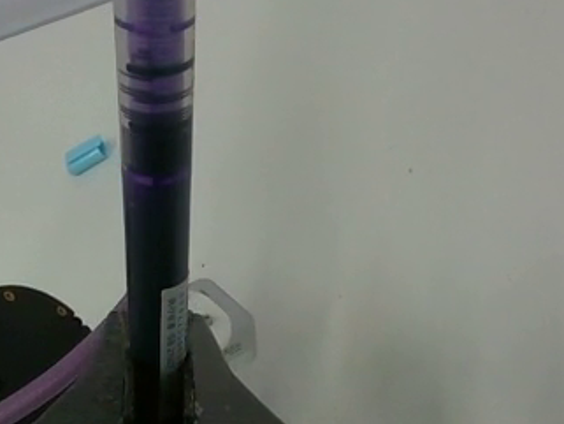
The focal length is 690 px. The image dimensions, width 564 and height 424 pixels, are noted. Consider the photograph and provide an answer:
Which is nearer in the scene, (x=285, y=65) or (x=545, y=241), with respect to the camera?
(x=545, y=241)

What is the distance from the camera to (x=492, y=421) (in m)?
0.367

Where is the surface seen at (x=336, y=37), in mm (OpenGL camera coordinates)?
(42, 140, -573)

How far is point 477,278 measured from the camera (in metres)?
0.412

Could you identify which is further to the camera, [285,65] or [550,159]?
[285,65]

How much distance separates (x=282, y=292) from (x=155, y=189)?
377 mm

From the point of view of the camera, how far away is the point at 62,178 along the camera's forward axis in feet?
2.089

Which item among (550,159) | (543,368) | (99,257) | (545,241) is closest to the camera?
(543,368)

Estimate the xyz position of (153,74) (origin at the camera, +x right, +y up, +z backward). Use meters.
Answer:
(-0.015, 0.016, -0.082)

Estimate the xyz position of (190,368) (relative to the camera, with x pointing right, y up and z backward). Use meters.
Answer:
(-0.015, -0.025, -0.110)

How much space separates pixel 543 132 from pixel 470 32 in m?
0.108

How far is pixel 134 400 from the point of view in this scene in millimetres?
95

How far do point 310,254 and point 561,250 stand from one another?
15.0 cm

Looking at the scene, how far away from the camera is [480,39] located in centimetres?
50.6

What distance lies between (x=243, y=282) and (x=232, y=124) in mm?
152

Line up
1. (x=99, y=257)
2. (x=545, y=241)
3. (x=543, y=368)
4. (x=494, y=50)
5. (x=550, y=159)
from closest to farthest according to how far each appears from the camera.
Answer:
(x=543, y=368), (x=545, y=241), (x=550, y=159), (x=494, y=50), (x=99, y=257)

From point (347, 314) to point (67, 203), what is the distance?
30.5 centimetres

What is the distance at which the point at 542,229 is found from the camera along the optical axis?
16.25 inches

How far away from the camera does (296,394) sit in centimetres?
41.9

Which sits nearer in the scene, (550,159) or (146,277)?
(146,277)

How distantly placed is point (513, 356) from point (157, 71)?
341 mm

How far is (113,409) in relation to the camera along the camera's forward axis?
0.091 metres

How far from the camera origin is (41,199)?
634 millimetres
